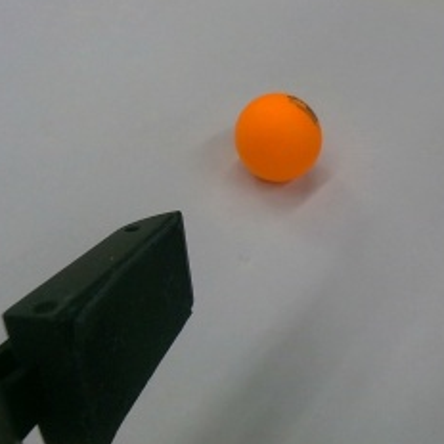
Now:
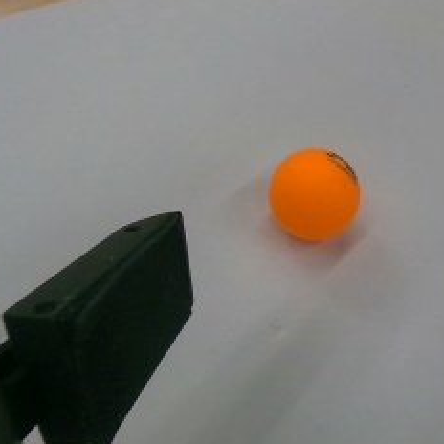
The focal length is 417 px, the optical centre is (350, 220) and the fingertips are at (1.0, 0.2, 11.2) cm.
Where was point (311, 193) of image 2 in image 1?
[274, 132]
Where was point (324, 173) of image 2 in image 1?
[286, 115]
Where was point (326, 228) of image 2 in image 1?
[291, 170]
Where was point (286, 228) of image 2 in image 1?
[252, 171]
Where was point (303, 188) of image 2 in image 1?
[266, 128]
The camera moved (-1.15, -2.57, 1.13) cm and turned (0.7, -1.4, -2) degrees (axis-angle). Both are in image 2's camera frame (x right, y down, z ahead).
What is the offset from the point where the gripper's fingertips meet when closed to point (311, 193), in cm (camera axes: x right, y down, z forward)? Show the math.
Same point in image 1: (274, 132)
Lens distortion: small
With the camera's turn undone = (274, 132) rotated by (-0.7, 1.4, 2) degrees = (288, 135)
Disparity in y = 135 - 193 = -58 px
Pixels from centre = 135 - 220 = -85 px
Depth = (focal length * move down - pixels from centre * move ahead) / disparity = (417 * (-2.57) - (-85) * 1.13) / (-58) = (-1071.69 - (-96.05)) / (-58) = -975.64 / (-58) = 16.8 cm
Right of the camera = (x - centre x) * depth / focal length = (311 - 350) * 16.8 / 417 = -1.6 cm
Down from the camera = (y - centre y) * depth / focal length = (193 - 220) * 16.8 / 417 = -1.1 cm
From the fingertips = (right, down, depth) - fingertips = (-1.6, -1.1, 16.8) - (1.0, 0.2, 11.2) = (-2.6, -1.3, 5.6) cm
Between the fingers? no
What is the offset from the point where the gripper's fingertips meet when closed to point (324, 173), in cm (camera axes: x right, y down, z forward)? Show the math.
Same point in image 1: (286, 115)
Lens distortion: small
With the camera's turn undone = (286, 115) rotated by (-0.7, 1.4, 2) degrees = (300, 119)
Disparity in y = 119 - 173 = -54 px
Pixels from centre = 119 - 220 = -101 px
Depth = (focal length * move down - pixels from centre * move ahead) / disparity = (417 * (-2.57) - (-101) * 1.13) / (-54) = (-1071.69 - (-114.13)) / (-54) = -957.56 / (-54) = 17.7 cm
Right of the camera = (x - centre x) * depth / focal length = (324 - 350) * 17.7 / 417 = -1.1 cm
Down from the camera = (y - centre y) * depth / focal length = (173 - 220) * 17.7 / 417 = -2.0 cm
From the fingertips = (right, down, depth) - fingertips = (-1.1, -2.0, 17.7) - (1.0, 0.2, 11.2) = (-2.1, -2.2, 6.5) cm
Between the fingers? no
